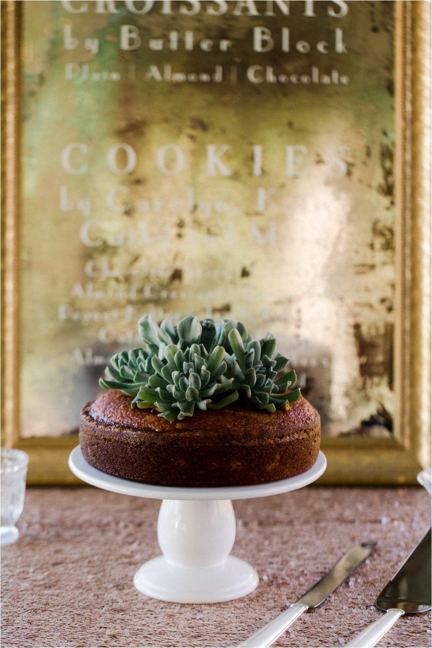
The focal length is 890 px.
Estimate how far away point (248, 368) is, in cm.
84.5
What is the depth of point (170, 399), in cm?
82.4
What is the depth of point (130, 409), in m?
0.856
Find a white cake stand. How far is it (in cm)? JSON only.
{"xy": [195, 535], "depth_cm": 89.4}
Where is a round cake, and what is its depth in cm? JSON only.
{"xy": [200, 442], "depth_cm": 80.9}
